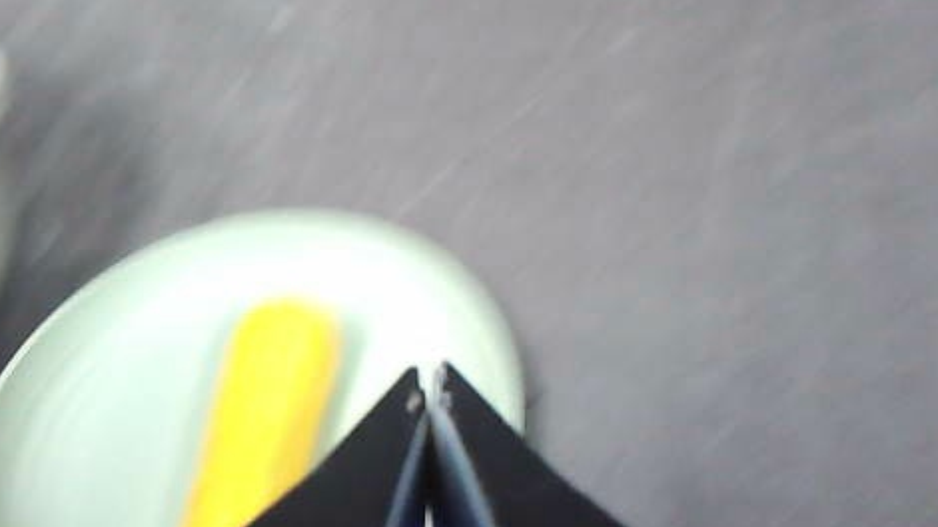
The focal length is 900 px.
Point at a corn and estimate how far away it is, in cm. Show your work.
Position in the image: (260, 420)
Edge pixels: (208, 420), (312, 449)
Span in the image = √((312 - 208)² + (449 - 420)²) = 108 px
True span ≈ 3.8 cm
Distance from the camera = focal length × true span / span in the image = 900 × 3.8 / 108 = 31.7 cm
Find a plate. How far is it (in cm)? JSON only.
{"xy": [78, 420], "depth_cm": 35.8}
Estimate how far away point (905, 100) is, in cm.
48.1
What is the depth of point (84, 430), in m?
0.355
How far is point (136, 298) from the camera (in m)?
0.386
